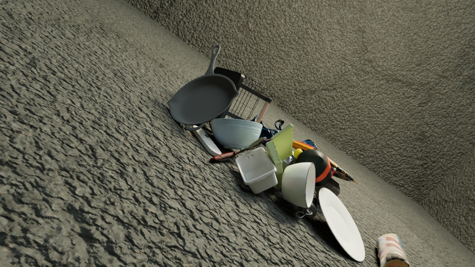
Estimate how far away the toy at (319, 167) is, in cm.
95.2
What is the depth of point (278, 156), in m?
0.87
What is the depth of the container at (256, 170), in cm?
84.1
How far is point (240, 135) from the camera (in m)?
0.94
